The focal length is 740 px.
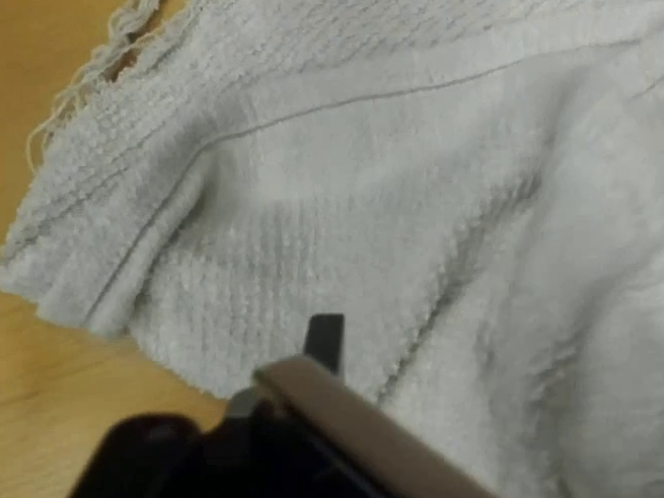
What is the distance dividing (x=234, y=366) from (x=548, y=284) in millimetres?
107

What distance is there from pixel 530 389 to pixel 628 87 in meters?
0.09

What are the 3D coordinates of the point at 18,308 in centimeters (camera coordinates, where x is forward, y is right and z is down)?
(29.4, -11.9, 2.3)

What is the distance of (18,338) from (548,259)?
20.2cm

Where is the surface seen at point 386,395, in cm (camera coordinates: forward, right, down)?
(22.6, 1.7, 4.4)

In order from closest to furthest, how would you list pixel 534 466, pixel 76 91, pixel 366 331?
pixel 534 466 → pixel 366 331 → pixel 76 91

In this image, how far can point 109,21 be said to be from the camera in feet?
0.94

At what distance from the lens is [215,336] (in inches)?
9.96

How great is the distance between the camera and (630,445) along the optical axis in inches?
7.44

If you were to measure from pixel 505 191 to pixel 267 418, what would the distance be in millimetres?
132

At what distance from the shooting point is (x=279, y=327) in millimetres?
245

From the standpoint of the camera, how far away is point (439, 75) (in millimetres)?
240

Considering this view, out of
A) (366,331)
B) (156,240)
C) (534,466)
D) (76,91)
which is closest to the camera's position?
(534,466)

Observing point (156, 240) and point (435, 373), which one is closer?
point (435, 373)

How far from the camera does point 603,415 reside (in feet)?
0.64

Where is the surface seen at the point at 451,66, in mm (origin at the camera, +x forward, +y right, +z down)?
(239, 39, -59)

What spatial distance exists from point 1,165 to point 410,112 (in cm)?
16.6

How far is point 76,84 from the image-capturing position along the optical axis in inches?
11.48

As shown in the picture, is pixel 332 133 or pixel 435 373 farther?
pixel 332 133

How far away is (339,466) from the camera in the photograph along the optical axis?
0.09 meters

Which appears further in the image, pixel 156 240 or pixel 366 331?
pixel 156 240

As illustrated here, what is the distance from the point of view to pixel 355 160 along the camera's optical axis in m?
0.25

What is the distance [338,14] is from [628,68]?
9.7cm
